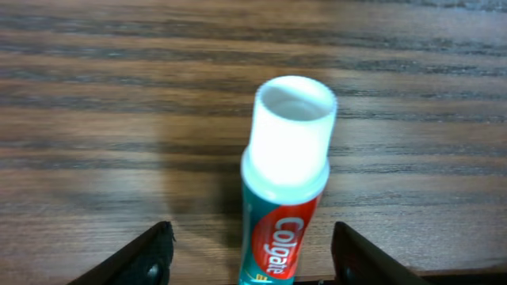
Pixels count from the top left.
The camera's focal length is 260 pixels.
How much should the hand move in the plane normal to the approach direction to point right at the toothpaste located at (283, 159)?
right: 0.3 in, then up: 1.7 in
